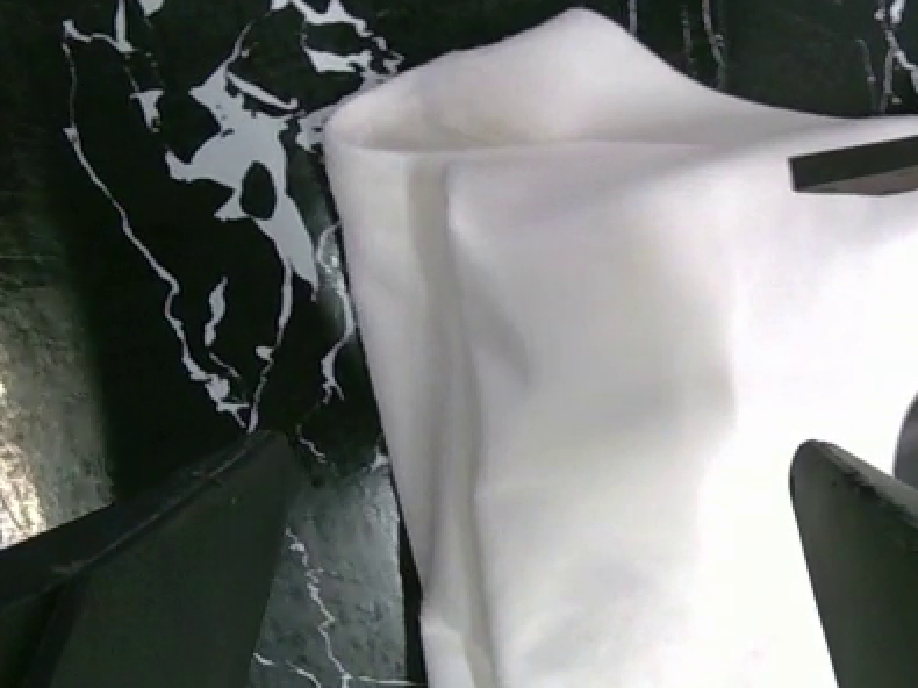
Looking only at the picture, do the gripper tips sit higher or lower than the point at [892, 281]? lower
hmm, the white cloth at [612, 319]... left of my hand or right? right
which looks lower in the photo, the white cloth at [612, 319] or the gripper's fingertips the gripper's fingertips
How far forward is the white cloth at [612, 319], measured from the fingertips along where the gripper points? approx. 1.9 cm
